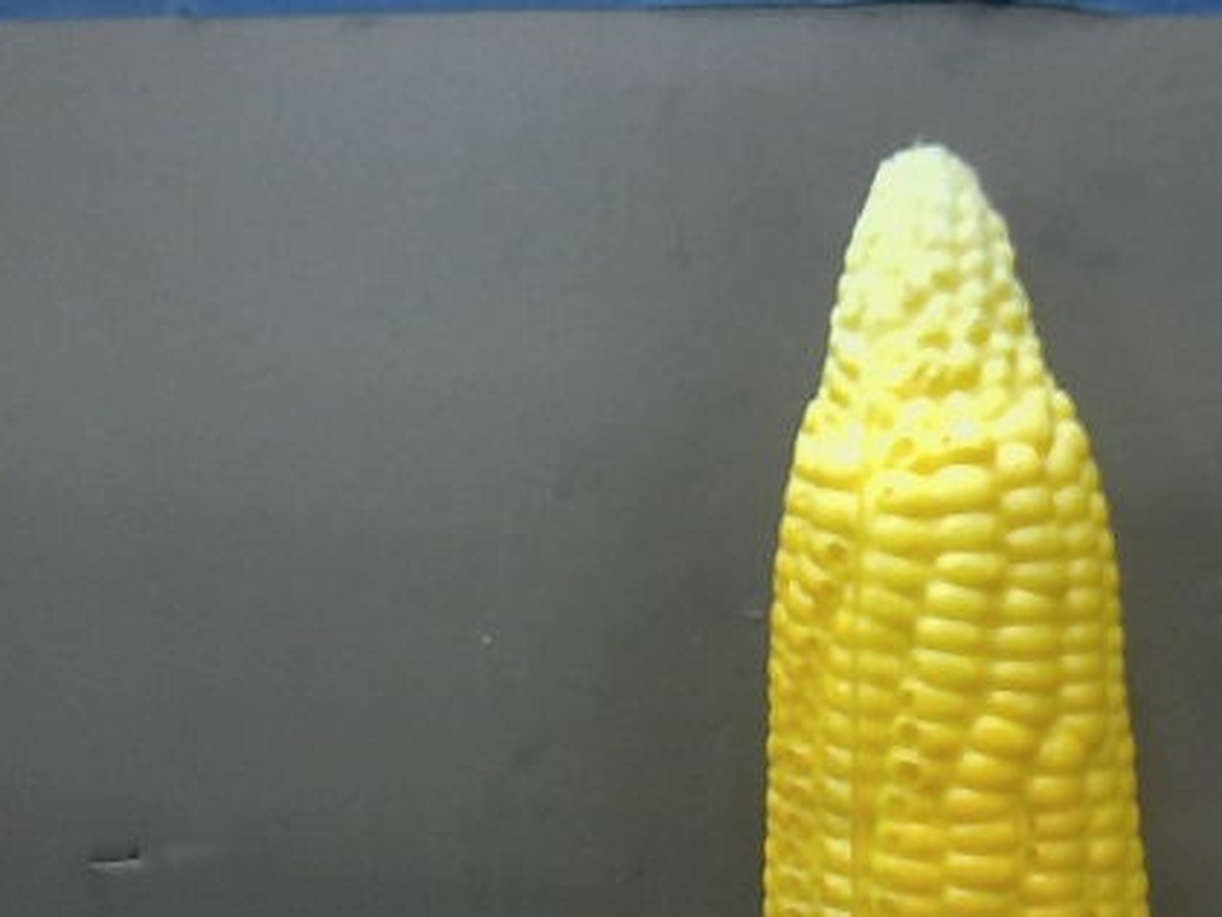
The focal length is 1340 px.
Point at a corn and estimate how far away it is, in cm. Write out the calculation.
Pixel: (959, 892)
Edges: (770, 706), (1124, 697)
Size in pixels = sqrt((1124 - 770)^2 + (706 - 697)^2) = 354 px
True size: about 4.3 cm
Distance from the camera = focal length * true size / size in pixels = 1340 * 4.3 / 354 = 16.3 cm
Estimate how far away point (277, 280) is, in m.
0.20
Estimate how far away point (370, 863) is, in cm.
21.7
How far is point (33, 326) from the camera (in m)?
0.21
